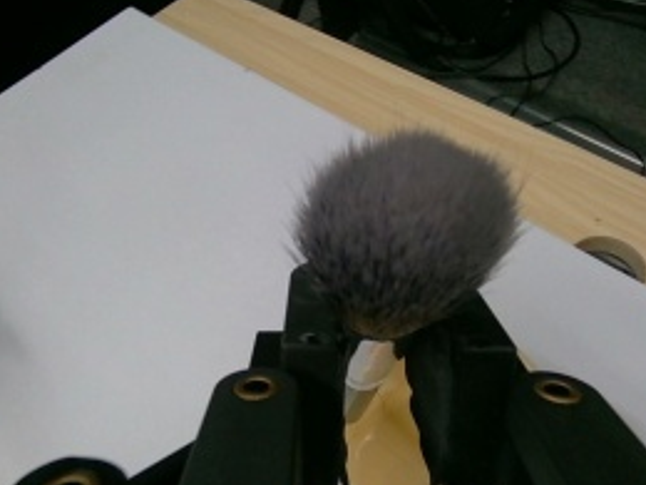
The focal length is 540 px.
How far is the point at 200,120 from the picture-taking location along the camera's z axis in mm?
479

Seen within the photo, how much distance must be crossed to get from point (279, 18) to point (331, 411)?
0.573 m

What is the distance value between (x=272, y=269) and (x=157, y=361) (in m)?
0.097

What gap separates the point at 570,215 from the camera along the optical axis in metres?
0.387

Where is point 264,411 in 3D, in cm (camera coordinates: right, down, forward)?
(-0.7, 2.1, 6.6)

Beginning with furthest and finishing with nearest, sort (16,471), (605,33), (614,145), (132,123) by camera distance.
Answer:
(605,33)
(614,145)
(132,123)
(16,471)

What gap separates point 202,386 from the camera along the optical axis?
33.6 cm

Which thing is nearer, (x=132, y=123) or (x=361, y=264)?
(x=361, y=264)

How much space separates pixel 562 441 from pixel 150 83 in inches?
20.89

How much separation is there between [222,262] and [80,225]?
0.441 ft

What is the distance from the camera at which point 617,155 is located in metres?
1.222

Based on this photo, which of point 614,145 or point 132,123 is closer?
point 132,123

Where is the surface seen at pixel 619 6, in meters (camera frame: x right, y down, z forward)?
(0.798, -0.634, 1.469)

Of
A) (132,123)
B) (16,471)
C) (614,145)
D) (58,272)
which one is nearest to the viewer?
(16,471)

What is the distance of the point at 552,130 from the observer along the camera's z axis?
1.296m

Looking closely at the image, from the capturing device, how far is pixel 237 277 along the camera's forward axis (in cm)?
37.8

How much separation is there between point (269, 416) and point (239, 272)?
1.048ft

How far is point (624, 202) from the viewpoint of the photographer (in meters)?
0.384

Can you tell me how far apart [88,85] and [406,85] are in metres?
0.312

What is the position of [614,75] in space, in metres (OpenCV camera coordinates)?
(0.726, -0.414, 1.356)

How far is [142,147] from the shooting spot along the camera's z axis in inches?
18.57

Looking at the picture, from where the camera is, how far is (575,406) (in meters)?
0.066
